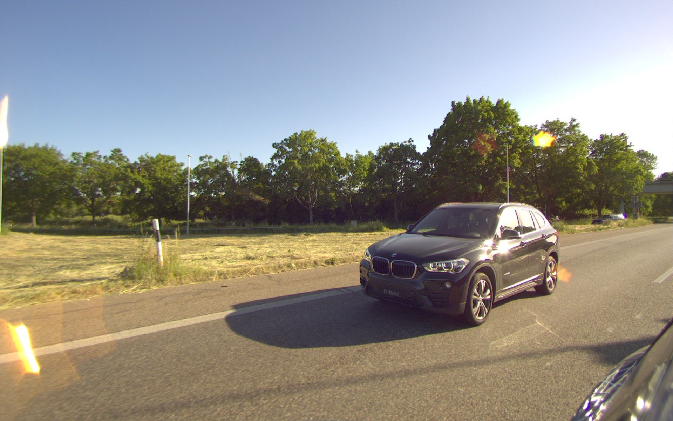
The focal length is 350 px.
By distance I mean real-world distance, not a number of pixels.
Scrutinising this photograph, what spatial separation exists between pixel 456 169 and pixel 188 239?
32169 millimetres

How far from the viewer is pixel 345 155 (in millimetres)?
57015

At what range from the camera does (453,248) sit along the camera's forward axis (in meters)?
4.71

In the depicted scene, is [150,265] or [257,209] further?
[257,209]

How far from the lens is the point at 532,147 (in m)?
44.9

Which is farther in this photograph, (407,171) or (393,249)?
(407,171)

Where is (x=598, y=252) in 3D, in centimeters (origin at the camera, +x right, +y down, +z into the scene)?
(927, 153, 1209)

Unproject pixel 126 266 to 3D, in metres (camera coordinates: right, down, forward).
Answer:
(-4.48, 1.25, 7.58)

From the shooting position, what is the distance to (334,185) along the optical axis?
190 ft

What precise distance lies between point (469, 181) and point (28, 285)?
47.9 m

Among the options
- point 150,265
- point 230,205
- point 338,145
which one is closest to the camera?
point 150,265

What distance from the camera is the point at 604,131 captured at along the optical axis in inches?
2033

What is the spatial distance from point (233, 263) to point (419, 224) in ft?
17.8

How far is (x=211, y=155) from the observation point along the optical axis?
47344mm

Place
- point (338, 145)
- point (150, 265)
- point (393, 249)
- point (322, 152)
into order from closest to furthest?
point (393, 249)
point (150, 265)
point (322, 152)
point (338, 145)

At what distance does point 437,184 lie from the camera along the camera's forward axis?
47.7m

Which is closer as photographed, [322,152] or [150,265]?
[150,265]

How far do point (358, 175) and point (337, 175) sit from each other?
221 inches

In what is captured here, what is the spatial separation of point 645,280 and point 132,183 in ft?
186

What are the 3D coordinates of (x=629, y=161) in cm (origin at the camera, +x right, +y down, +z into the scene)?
(4336, -636, 5072)

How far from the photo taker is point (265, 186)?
51.3 m

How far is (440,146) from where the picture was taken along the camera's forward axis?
45.7m

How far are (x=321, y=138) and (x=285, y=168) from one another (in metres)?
7.21
